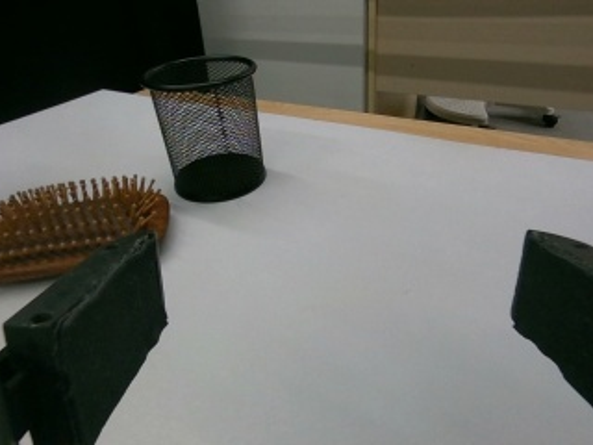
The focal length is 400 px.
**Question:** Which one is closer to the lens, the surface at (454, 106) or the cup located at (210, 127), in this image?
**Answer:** The cup located at (210, 127)

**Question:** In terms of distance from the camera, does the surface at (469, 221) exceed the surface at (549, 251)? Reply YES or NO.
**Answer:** YES

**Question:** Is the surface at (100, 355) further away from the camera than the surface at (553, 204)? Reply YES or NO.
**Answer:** NO

